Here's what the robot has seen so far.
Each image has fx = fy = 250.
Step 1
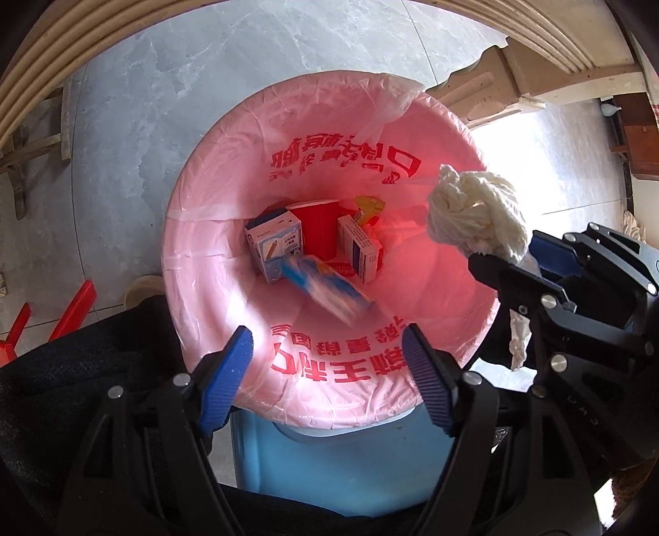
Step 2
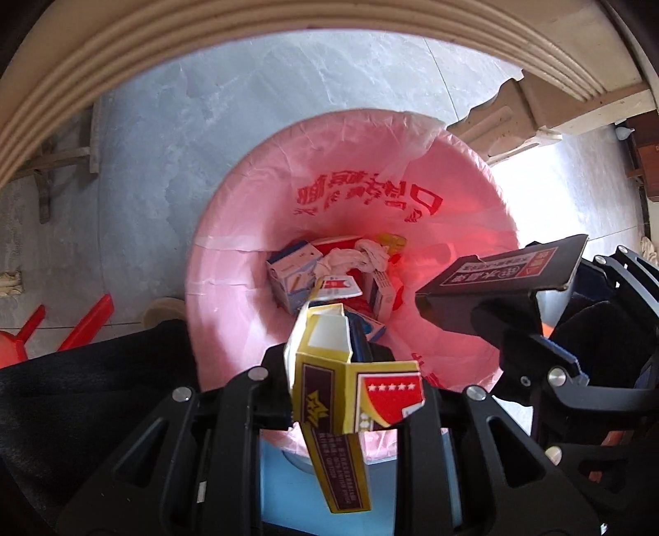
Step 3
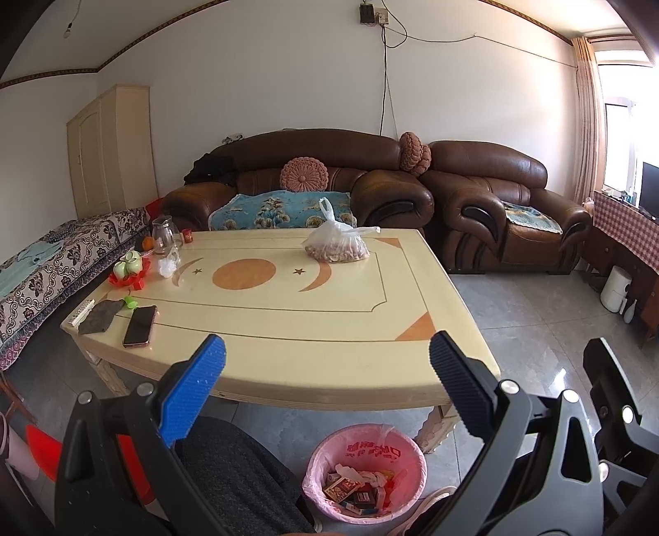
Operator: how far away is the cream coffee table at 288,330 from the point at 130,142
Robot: roughly 111.1 in
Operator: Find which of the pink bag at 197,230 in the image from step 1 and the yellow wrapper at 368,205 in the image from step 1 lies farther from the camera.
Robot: the yellow wrapper
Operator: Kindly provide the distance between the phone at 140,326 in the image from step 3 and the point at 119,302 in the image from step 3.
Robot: roughly 7.8 in
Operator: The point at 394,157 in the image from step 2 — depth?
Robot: roughly 7.1 in
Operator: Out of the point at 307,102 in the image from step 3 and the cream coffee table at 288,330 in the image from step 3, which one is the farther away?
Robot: the point at 307,102 in the image from step 3
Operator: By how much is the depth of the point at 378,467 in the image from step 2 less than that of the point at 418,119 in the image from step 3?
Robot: 65.8 in
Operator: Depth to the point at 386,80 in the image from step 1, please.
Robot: roughly 5.1 in
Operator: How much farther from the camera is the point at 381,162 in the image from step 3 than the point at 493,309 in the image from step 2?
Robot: 69.9 in
